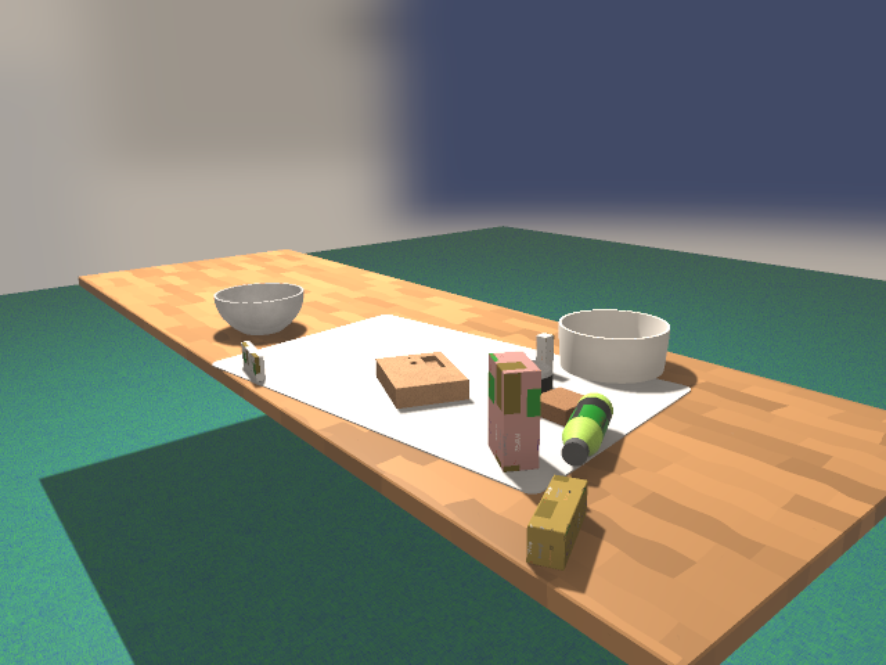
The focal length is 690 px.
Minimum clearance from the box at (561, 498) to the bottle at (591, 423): 3.1 inches
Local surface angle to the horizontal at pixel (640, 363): 86°
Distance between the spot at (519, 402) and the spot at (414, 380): 10.3 inches
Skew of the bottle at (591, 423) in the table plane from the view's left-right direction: 68°
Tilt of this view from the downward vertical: 73°
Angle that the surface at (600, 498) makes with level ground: 0°
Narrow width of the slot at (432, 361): 1.0 inches
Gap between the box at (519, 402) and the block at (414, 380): 6.0 inches
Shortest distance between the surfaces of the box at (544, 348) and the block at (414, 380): 5.5 inches
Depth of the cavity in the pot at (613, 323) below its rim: 2.8 inches
